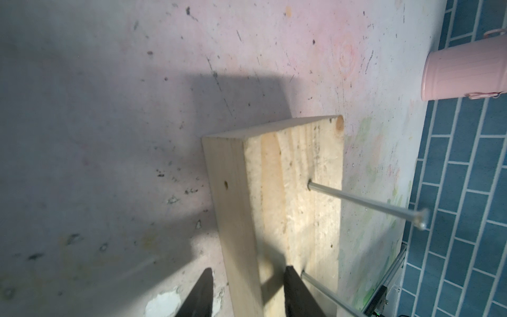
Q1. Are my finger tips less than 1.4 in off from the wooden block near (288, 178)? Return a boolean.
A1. False

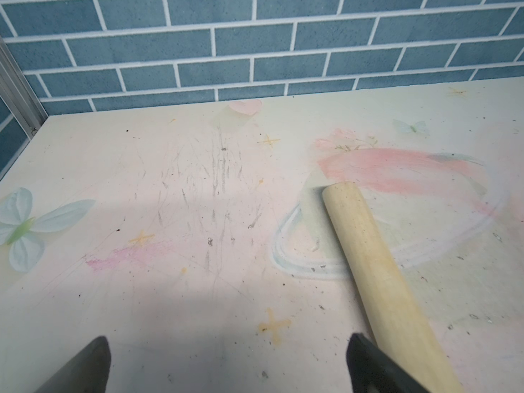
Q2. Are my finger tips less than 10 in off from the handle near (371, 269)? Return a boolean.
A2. True

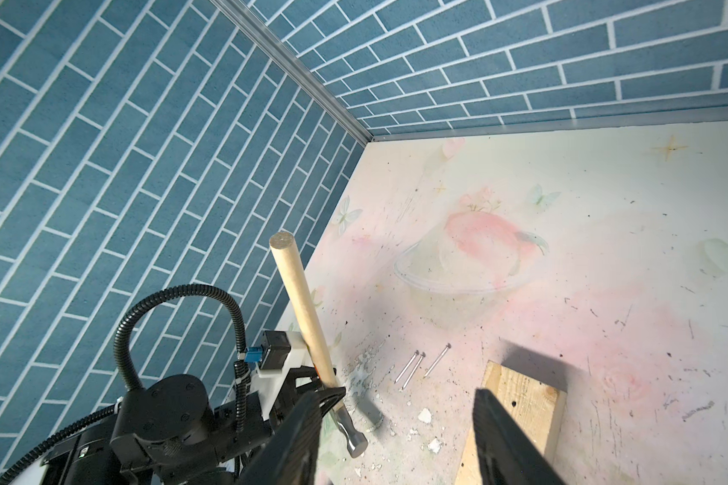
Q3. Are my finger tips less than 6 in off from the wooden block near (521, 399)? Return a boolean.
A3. False

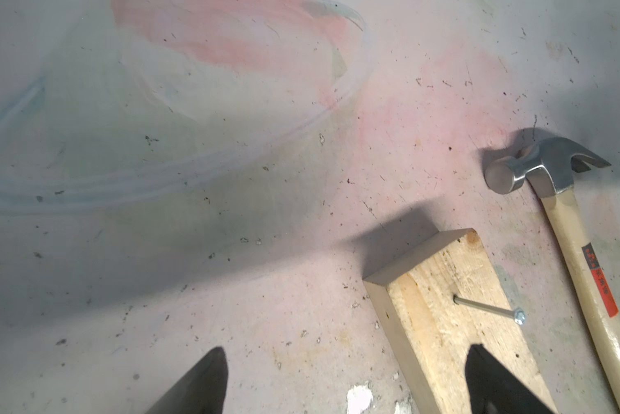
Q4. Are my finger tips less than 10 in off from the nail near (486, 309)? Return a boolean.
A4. True

